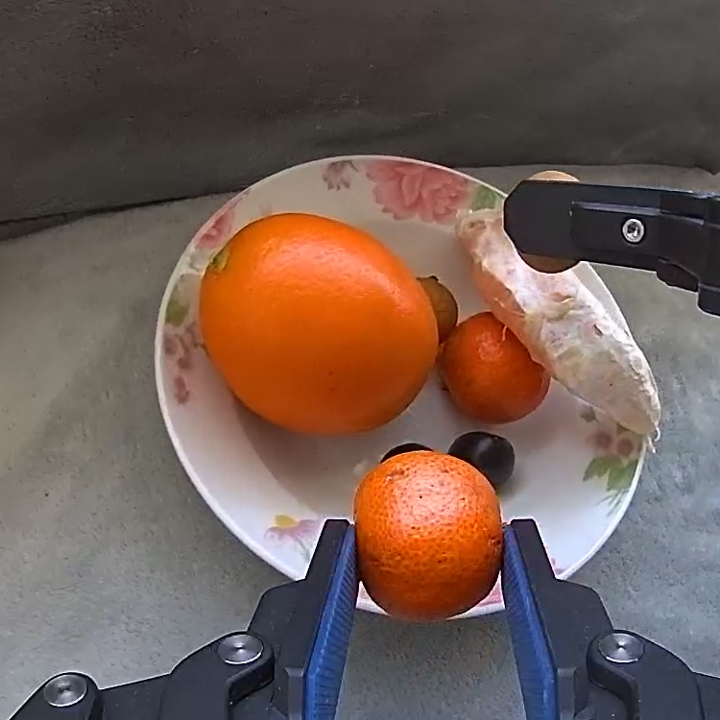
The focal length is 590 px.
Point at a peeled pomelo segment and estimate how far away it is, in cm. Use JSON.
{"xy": [556, 316], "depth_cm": 18.6}
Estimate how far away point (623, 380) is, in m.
0.18
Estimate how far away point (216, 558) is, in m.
0.17
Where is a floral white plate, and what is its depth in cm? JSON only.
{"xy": [274, 485], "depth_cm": 17.4}
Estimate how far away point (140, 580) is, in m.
0.16
